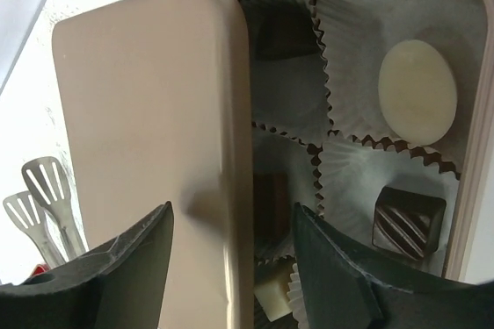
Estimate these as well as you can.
Discarding the one that sits higher in the picture, which of the dark square @ <270, 203> or the small white cube @ <272, 291> is kept? -> the small white cube
Would the test x < width / 2 evaluate to true for the flat tan lid @ <150, 130>? -> yes
If the flat tan lid @ <150, 130> and the dark square @ <270, 203> were swept rightward together in the camera's view, which of the flat tan lid @ <150, 130> or the dark square @ <270, 203> would be at the back, liable to be bumped from behind? -> the flat tan lid
